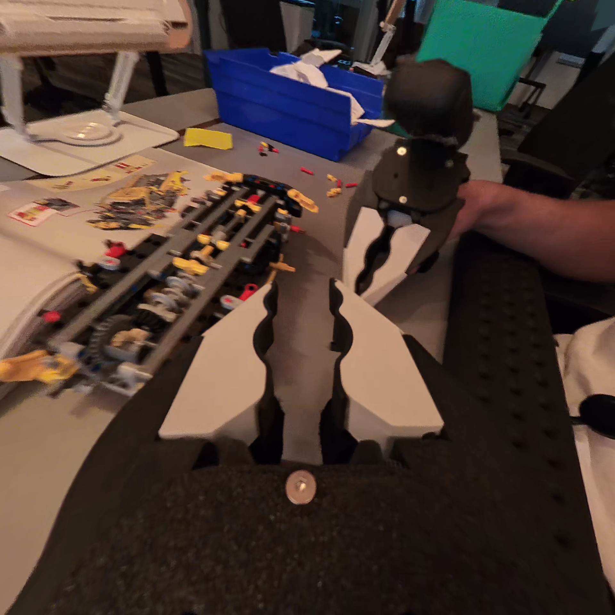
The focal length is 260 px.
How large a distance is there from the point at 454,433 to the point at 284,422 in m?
0.142

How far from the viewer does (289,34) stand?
3907mm

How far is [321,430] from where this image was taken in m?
0.185

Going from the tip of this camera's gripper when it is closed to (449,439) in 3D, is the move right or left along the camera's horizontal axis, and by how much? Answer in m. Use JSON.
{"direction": "right", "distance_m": 0.034}

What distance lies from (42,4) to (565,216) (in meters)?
0.596

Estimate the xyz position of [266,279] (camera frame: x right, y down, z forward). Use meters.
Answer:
(-0.042, -0.028, 0.258)

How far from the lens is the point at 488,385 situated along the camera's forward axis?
206 mm

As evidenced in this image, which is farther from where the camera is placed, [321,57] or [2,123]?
[2,123]

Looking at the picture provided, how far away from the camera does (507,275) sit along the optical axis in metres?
0.305

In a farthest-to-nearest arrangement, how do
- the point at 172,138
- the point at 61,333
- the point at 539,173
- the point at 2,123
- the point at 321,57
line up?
the point at 2,123 > the point at 539,173 > the point at 321,57 > the point at 172,138 > the point at 61,333

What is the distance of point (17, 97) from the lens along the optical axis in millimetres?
308

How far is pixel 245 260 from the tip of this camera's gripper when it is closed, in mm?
66

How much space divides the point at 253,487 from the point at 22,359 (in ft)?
0.578

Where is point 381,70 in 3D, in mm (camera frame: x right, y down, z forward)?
(318, -1021, 1112)

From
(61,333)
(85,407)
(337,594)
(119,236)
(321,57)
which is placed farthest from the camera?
(321,57)

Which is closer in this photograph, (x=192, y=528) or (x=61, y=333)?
(x=192, y=528)

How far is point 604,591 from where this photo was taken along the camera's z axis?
136 millimetres

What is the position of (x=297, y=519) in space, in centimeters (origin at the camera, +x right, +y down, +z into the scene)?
(-0.2, 3.7, 4.5)

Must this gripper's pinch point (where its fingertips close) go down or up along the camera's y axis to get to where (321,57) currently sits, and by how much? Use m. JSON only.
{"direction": "up", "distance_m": 0.493}

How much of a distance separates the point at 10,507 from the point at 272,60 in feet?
2.654

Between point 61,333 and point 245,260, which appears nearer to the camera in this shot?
point 61,333

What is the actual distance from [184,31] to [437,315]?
529 millimetres

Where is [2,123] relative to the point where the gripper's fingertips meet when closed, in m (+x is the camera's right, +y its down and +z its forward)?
(-1.601, -0.952, 1.200)

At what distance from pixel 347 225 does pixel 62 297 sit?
22.9 centimetres

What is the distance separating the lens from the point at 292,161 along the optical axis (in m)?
0.462

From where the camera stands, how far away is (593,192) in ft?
8.713

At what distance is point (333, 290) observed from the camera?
5.04 inches
